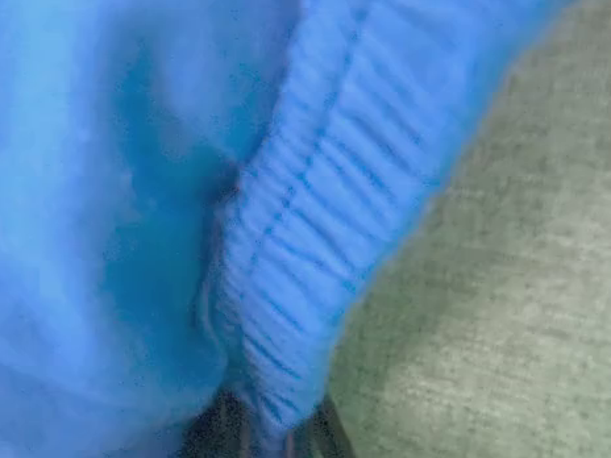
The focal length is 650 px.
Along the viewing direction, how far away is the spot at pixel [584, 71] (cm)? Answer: 8.3 cm
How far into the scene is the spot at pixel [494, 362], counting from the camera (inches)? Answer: 3.4 in
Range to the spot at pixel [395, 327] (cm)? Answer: 9.0 cm
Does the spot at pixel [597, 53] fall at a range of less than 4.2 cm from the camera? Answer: No
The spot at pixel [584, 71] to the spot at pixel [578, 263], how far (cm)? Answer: 2.3 cm
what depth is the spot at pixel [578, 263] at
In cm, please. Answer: 8.2 cm
